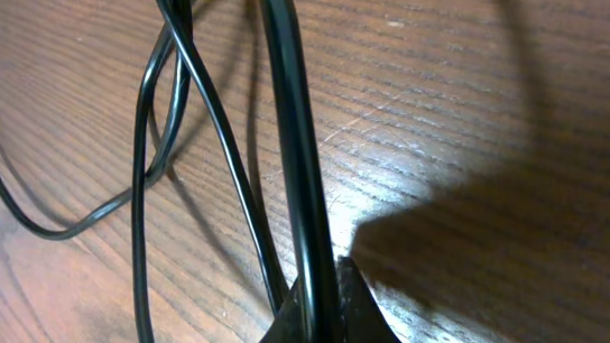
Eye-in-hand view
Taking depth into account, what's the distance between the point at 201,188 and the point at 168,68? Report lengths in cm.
4.7
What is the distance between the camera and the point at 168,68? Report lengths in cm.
13.7
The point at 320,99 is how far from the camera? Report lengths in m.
0.105
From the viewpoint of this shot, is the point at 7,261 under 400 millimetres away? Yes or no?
Yes
